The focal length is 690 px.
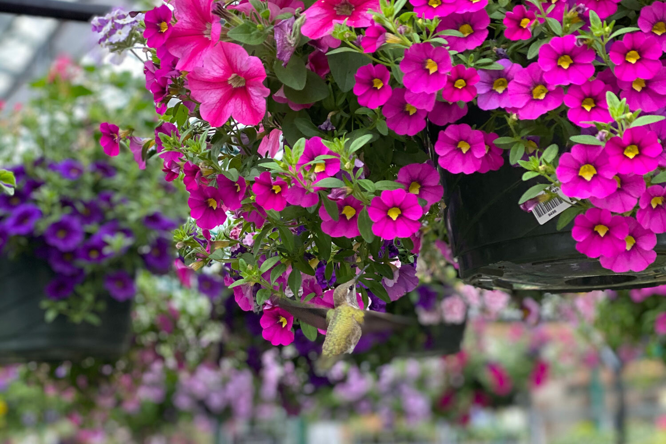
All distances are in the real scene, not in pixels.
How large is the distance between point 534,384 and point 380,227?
4.57 meters

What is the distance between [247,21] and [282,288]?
0.65 feet

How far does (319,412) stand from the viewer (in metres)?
5.68

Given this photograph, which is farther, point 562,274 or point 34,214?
point 34,214

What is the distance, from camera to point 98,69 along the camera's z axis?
1712 mm

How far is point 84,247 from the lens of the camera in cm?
131

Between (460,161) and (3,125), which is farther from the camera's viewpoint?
(3,125)

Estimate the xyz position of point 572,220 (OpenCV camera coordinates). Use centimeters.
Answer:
(16, 0, 46)

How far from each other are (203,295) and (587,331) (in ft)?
5.73

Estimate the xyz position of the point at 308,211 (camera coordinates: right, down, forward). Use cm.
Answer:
(-2, -1, 48)

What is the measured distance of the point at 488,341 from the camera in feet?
18.5

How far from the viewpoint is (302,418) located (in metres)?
5.45

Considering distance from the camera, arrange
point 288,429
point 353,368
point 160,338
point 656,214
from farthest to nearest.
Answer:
point 288,429, point 353,368, point 160,338, point 656,214

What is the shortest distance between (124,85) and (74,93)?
13cm

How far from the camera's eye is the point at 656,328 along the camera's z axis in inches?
80.5

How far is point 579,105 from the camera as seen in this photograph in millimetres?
436

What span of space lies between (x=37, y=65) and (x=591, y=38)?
210 inches

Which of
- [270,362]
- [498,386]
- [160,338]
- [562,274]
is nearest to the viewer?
[562,274]

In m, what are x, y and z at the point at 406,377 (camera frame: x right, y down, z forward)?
(0.57, 1.20, 5.31)

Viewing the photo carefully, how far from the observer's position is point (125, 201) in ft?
4.64

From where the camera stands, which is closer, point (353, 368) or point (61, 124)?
point (61, 124)

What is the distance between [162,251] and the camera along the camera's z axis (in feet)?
4.67

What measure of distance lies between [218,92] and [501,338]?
20.0 feet
